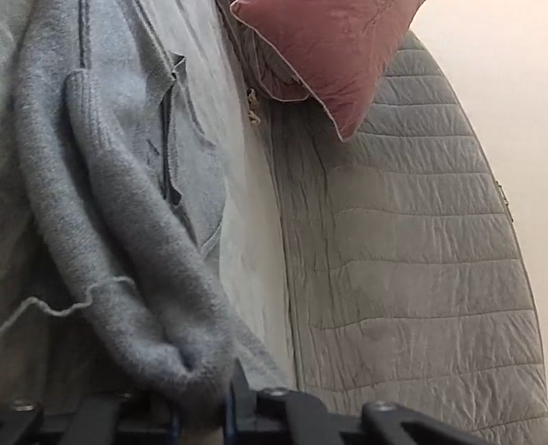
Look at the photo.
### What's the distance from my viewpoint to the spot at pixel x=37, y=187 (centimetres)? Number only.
13.6

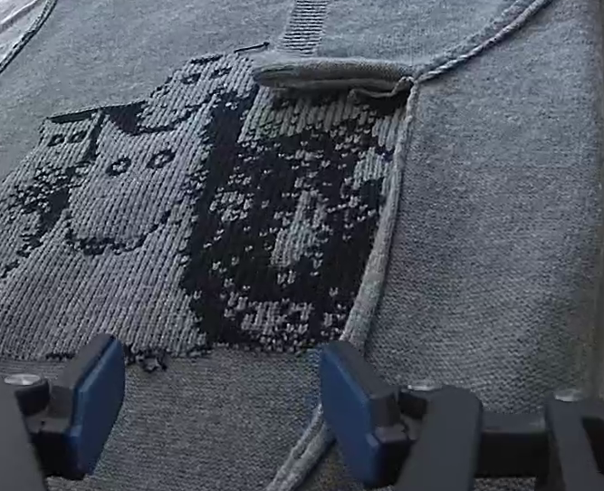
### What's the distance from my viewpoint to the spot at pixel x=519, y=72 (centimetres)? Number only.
21.0

